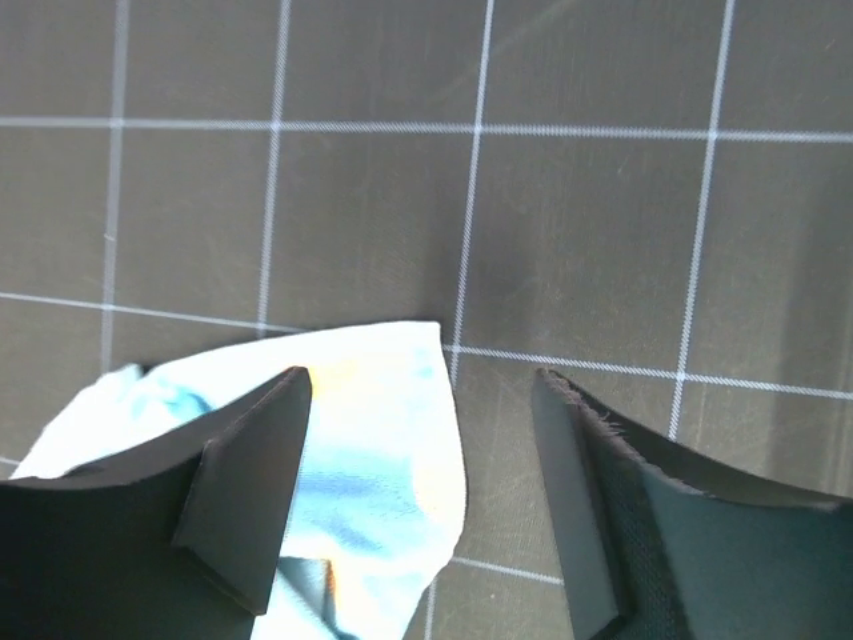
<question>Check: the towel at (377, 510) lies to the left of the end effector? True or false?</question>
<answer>True.</answer>
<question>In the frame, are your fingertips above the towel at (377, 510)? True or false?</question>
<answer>True.</answer>
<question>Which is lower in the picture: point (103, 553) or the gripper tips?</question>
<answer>Point (103, 553).</answer>
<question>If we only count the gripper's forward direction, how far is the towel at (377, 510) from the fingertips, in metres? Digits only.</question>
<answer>0.013</answer>
